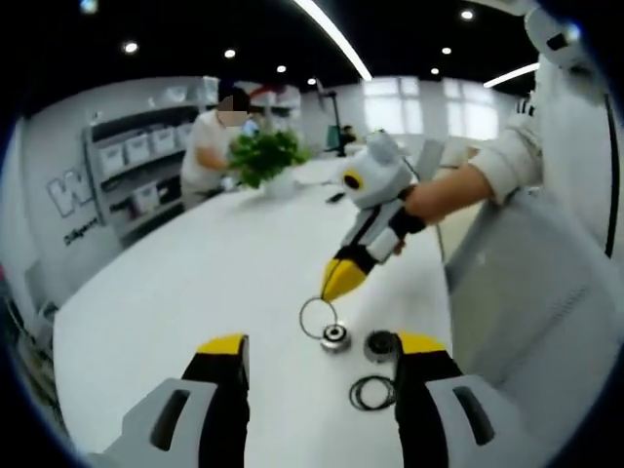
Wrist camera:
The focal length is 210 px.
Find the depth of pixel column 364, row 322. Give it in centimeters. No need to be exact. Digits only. 27
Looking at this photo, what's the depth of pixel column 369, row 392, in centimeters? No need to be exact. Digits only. 18
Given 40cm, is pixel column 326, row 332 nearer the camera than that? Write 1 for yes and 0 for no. 1
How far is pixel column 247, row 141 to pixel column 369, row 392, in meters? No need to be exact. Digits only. 0.92
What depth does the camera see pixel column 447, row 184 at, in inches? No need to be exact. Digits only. 9
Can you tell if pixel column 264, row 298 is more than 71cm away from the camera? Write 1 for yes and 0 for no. 0
